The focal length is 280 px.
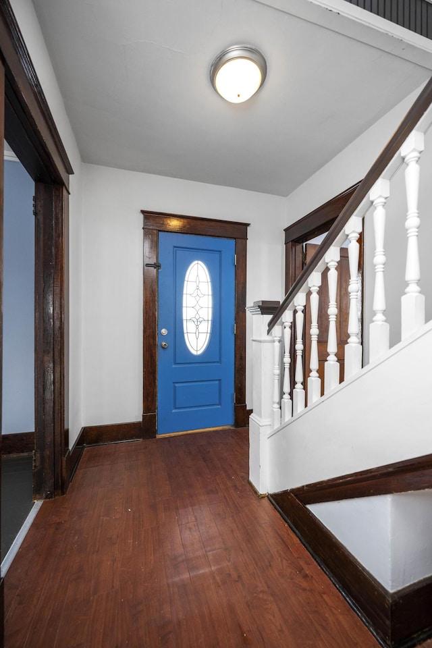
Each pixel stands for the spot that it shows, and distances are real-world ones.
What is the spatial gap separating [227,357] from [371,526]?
200cm

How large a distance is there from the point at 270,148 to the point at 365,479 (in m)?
2.42

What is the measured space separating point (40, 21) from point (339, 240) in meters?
1.81

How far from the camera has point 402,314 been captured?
956 millimetres

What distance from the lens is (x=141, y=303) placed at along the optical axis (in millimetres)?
2748

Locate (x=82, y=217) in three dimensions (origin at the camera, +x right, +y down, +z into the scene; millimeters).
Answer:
(-1227, -973, 2555)

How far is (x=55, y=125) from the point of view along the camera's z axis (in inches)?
62.9

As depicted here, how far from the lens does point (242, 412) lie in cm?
301

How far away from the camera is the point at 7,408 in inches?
90.8

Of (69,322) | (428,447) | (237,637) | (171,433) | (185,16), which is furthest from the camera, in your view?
(171,433)

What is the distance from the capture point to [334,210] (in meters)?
2.43

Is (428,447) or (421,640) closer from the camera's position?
(428,447)

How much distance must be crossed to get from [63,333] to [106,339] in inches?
33.3

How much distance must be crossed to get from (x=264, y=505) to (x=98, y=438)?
64.2 inches

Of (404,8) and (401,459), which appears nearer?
(401,459)

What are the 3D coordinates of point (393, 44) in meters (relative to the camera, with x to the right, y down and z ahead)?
(0.93, -1.47, 1.46)

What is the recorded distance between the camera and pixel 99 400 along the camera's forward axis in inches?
103

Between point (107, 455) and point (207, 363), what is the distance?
1222 mm

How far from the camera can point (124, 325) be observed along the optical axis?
271cm

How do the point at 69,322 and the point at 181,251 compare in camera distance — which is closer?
the point at 69,322

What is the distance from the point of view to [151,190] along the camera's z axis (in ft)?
9.10

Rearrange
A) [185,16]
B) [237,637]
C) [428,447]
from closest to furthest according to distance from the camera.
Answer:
[428,447], [237,637], [185,16]

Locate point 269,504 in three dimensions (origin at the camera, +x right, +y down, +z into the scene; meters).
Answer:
(0.33, 1.11, 1.72)
